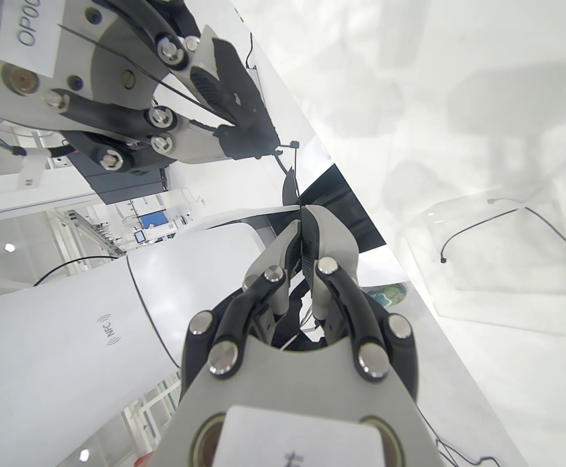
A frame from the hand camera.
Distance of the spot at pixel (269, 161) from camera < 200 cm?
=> Yes
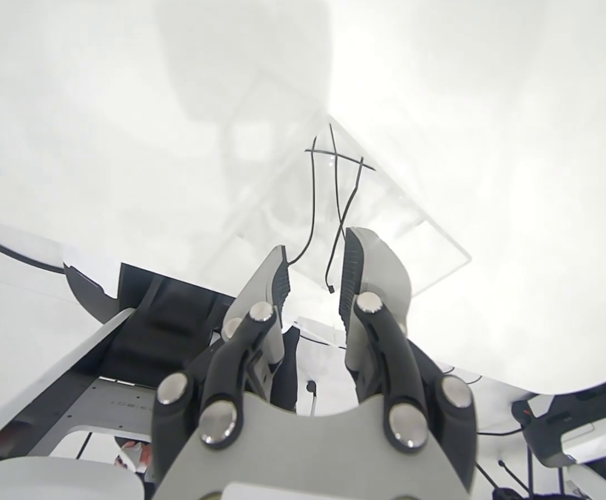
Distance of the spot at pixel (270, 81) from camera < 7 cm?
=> No
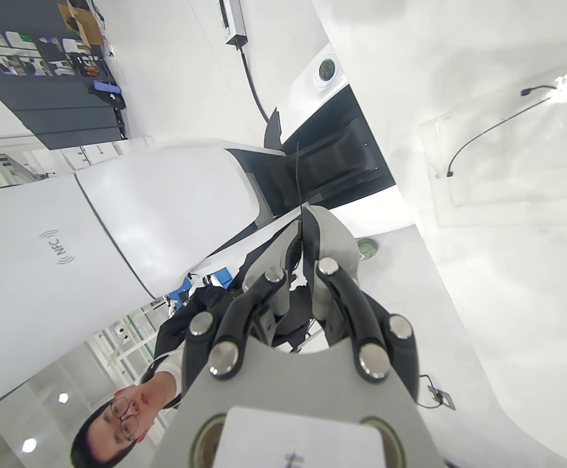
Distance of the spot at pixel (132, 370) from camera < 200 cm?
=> No
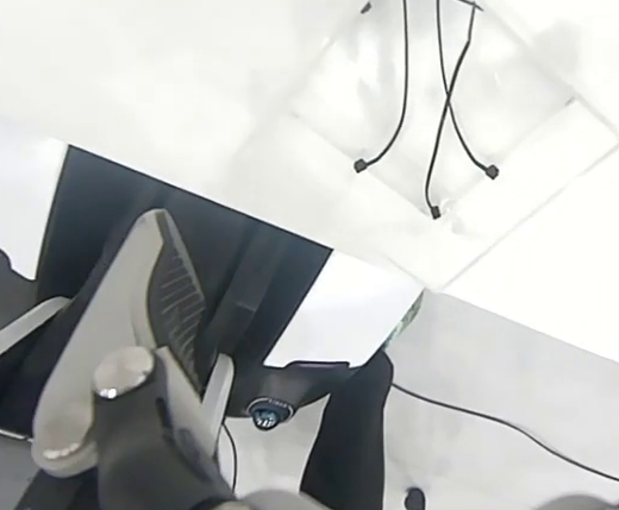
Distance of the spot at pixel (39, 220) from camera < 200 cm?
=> Yes
